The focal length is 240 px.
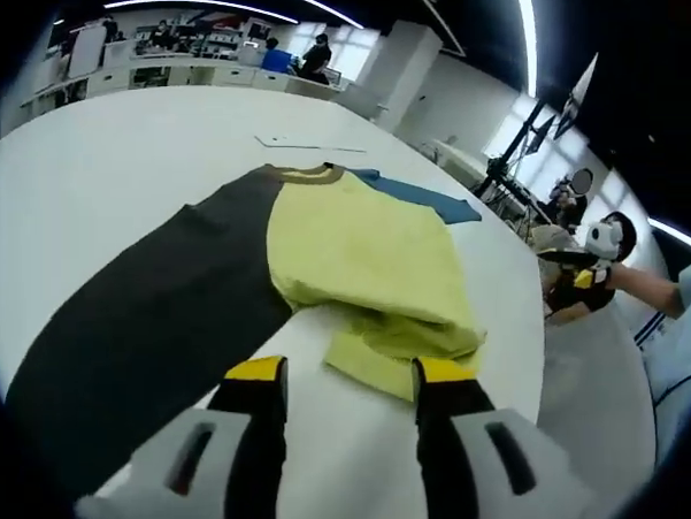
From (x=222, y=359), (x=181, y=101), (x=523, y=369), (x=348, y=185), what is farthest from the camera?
(x=181, y=101)

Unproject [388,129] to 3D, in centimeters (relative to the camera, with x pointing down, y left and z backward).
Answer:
(-242.1, -78.9, -400.7)

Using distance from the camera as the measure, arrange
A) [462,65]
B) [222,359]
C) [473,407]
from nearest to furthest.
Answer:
1. [473,407]
2. [222,359]
3. [462,65]

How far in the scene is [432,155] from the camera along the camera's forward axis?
2911mm

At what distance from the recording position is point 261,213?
233 millimetres

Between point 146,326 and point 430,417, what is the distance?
0.547 feet

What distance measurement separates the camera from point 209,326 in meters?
0.138

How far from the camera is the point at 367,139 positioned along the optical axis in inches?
25.97

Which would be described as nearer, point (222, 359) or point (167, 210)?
point (222, 359)

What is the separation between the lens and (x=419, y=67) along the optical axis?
3.158 metres

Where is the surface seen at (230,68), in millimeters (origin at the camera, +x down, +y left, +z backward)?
(-1679, 1021, -1451)

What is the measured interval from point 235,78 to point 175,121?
1946 mm

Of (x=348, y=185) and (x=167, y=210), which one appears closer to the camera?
(x=167, y=210)

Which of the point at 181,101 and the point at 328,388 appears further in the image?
the point at 181,101

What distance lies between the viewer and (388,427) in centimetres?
13.8

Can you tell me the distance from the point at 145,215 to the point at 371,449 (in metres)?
0.275

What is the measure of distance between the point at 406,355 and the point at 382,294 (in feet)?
0.178

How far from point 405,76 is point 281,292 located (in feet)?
14.739

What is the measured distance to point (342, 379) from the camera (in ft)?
0.506

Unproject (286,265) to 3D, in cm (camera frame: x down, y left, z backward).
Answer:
(0.5, 4.9, -19.7)

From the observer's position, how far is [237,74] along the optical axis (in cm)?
153.7

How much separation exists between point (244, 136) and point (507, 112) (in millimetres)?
5115

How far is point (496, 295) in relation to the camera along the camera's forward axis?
0.332m
